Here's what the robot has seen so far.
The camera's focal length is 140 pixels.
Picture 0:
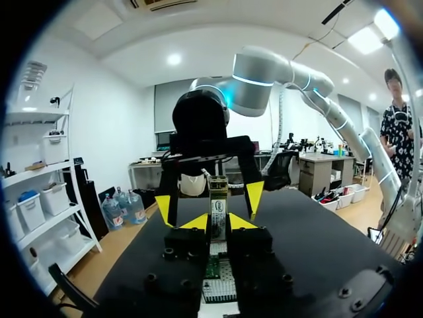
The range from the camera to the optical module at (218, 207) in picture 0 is 0.10 metres.
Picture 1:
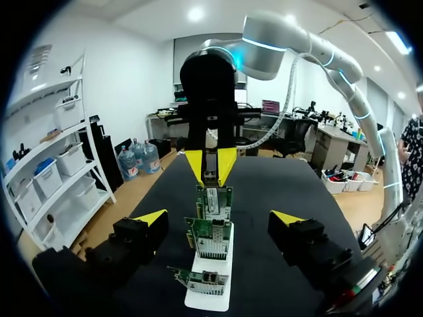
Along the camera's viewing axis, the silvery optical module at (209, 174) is 0.17 metres out.
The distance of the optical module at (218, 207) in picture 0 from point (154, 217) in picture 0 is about 0.48 metres.
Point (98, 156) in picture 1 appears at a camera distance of 1.19 metres.
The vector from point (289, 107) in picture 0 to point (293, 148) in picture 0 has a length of 1.42 metres.
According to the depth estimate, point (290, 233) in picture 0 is 0.32 metres from the camera.
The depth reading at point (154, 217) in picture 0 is 0.47 metres.
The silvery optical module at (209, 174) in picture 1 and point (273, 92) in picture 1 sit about 2.97 metres from each other.
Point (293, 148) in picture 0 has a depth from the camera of 1.92 metres.
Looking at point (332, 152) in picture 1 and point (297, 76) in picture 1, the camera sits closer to point (332, 152) in picture 1.
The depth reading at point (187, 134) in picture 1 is 3.12 metres.
